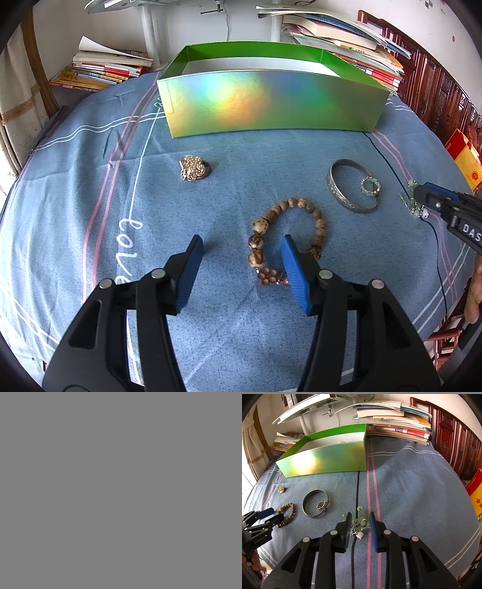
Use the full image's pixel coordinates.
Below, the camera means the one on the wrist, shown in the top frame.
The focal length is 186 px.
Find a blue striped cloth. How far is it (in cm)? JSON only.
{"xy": [90, 186], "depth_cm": 15.5}
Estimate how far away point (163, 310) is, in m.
0.059
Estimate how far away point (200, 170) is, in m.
0.156
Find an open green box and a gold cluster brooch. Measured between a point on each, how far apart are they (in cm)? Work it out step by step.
Open green box: at (271, 102), depth ≈ 17.1 cm
Gold cluster brooch: at (193, 168), depth ≈ 15.2 cm
Offset in the image plane ≈ 10.0 cm
Depth offset = 17.1 − 15.2 = 1.9 cm
Total distance = √(offset in the image plane² + depth offset²) = √(10.0² + 1.9²) = 10.2 cm
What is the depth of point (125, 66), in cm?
30.8
